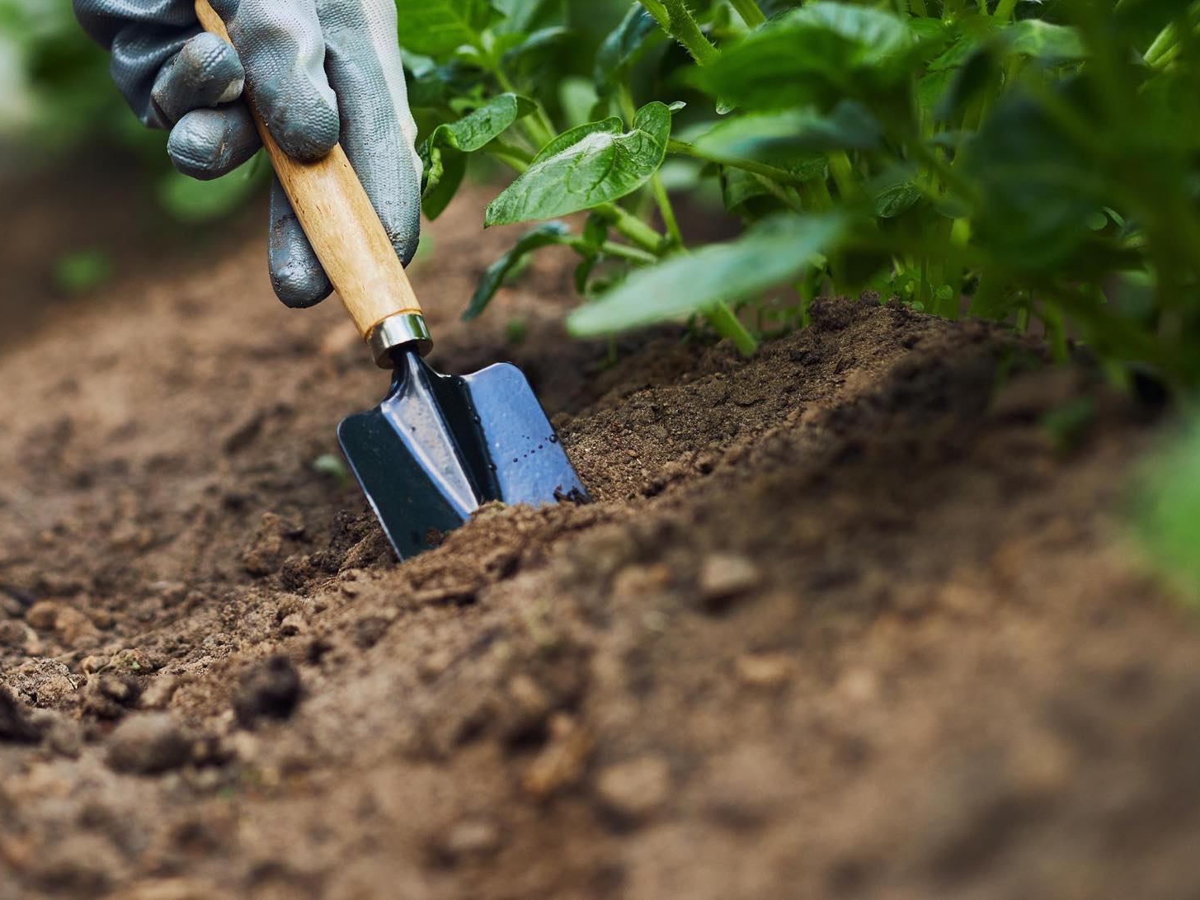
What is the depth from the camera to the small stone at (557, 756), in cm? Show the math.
Edges: (579, 721), (536, 800)
True size parallel to the image plane ≈ 2.0 cm
Size in pixels = sqrt((579 - 536)^2 + (800 - 721)^2) = 90 px
Focal length ≈ 3370 px
Distance from the camera = focal length * true size / size in pixels = 3370 * 2.0 / 90 = 74.9 cm
